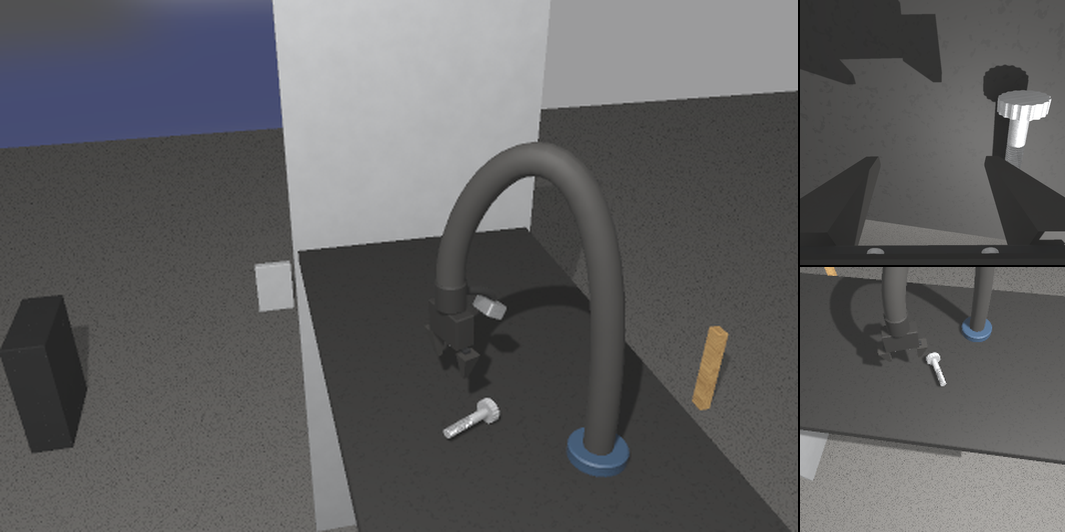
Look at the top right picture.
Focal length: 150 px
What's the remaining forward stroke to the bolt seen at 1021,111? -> I'd say 32mm.
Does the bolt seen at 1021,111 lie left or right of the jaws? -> Looks like right.
